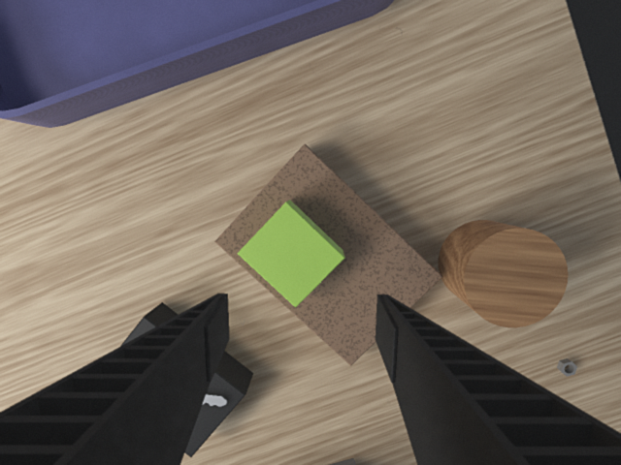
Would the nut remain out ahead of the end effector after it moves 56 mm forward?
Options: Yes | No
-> Yes
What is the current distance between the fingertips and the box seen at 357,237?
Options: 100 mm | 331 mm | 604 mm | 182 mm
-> 100 mm
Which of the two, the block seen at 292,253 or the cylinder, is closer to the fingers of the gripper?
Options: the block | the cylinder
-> the block
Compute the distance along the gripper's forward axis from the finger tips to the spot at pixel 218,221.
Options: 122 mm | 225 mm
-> 122 mm
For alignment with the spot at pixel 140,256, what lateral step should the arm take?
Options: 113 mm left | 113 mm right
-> 113 mm left
